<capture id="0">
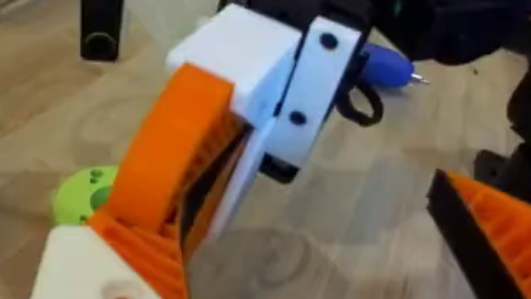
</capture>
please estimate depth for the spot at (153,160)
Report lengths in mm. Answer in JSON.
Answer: {"estimate_mm": 143}
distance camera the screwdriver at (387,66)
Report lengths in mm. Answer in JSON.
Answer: {"estimate_mm": 656}
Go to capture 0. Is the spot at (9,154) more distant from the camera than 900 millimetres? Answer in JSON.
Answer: {"estimate": false}
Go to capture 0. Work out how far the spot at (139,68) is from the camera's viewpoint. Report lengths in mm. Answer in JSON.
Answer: {"estimate_mm": 561}
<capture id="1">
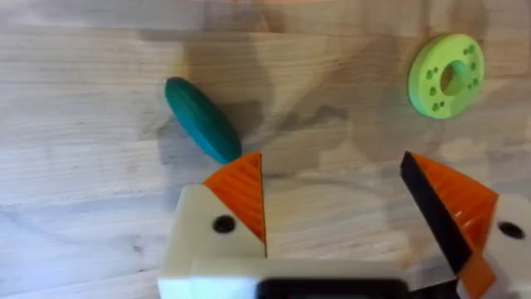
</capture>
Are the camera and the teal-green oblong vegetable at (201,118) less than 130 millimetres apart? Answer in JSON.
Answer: {"estimate": false}
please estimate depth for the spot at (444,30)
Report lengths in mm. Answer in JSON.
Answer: {"estimate_mm": 327}
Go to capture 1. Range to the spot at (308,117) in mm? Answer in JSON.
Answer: {"estimate_mm": 308}
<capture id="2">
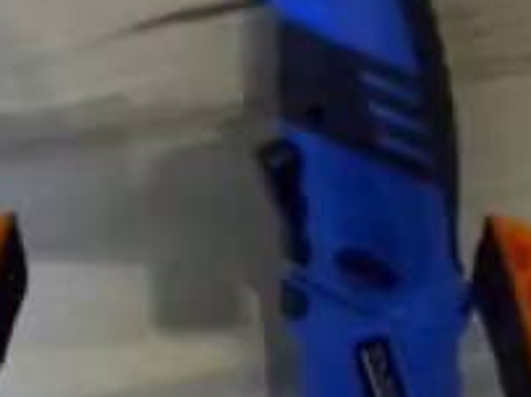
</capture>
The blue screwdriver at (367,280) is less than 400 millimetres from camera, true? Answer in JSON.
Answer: {"estimate": true}
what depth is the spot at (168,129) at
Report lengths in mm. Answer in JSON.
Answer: {"estimate_mm": 282}
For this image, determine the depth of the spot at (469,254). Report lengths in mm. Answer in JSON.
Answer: {"estimate_mm": 302}
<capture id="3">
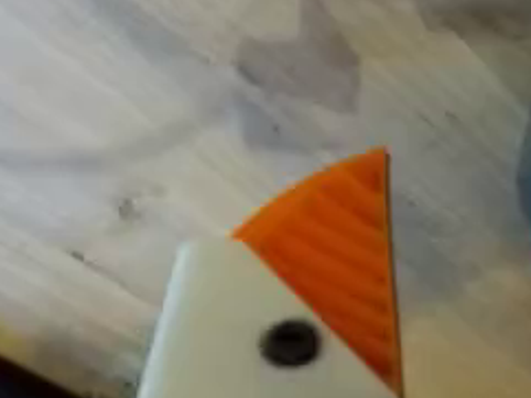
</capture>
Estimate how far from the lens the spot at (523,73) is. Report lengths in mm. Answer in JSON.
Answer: {"estimate_mm": 202}
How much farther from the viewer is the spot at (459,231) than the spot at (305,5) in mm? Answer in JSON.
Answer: {"estimate_mm": 43}
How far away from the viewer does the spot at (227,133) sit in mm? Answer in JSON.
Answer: {"estimate_mm": 227}
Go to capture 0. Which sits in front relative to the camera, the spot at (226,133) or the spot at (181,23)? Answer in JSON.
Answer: {"estimate": "spot at (226,133)"}
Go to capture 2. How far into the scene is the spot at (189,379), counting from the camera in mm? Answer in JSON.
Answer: {"estimate_mm": 304}
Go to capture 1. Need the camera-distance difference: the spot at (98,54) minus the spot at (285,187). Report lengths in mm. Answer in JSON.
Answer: {"estimate_mm": -91}
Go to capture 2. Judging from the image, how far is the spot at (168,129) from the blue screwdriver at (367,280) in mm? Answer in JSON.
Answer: {"estimate_mm": 75}
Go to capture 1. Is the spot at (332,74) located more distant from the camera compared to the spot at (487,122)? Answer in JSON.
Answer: {"estimate": false}
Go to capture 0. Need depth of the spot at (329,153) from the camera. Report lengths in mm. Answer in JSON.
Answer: {"estimate_mm": 526}
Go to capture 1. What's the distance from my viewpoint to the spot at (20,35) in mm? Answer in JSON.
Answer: {"estimate_mm": 216}
